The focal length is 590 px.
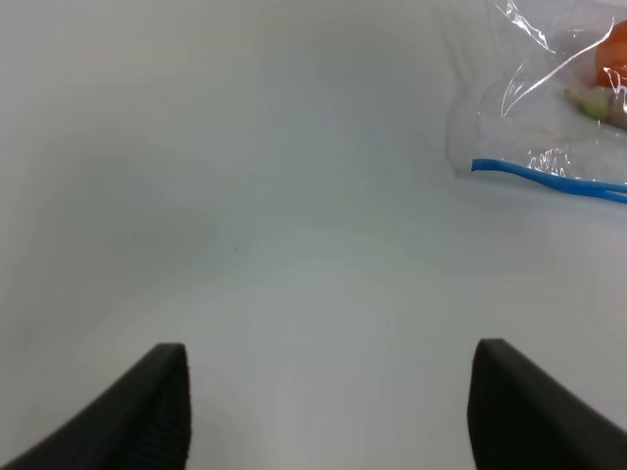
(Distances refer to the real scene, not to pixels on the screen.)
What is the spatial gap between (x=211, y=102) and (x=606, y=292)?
0.332 m

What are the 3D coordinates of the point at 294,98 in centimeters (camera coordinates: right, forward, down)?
(-2.0, 49.4, -11.7)

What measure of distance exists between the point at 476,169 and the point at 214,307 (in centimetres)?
23.6

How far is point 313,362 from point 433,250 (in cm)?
12.4

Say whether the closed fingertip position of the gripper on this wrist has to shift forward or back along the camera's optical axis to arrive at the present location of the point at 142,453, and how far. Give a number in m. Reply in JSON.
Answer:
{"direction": "back", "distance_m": 0.029}

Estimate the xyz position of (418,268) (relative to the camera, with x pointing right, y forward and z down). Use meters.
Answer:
(0.071, 0.421, 0.021)

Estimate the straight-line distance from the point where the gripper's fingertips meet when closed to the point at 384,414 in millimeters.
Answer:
254

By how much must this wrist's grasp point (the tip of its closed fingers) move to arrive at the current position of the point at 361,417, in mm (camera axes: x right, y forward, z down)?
(23, 237, 78)

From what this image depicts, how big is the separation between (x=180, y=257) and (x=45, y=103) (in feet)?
0.564

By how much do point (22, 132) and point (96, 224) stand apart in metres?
0.100

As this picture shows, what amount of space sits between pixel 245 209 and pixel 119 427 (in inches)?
13.64

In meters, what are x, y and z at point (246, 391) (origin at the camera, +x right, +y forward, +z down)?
(-0.044, 0.362, 0.092)

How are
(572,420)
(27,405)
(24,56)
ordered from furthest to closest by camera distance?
(24,56), (27,405), (572,420)

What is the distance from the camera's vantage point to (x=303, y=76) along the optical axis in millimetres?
510

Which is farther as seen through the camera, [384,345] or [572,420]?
[384,345]

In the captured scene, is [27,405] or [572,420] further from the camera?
[27,405]

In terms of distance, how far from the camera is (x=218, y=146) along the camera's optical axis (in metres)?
0.457

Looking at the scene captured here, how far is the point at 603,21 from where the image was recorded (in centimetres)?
59.8

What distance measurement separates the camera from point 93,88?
472 millimetres

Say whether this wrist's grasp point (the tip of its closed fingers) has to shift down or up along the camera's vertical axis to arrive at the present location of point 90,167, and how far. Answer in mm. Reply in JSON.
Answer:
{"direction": "up", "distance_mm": 81}

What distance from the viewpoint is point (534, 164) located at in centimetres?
49.0

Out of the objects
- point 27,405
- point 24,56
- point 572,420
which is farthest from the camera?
point 24,56

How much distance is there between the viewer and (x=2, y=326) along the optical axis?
0.364 m

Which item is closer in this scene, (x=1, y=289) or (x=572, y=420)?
(x=572, y=420)

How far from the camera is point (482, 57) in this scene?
55.5cm

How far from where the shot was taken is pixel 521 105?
525mm

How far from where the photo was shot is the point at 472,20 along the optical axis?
58.4 centimetres
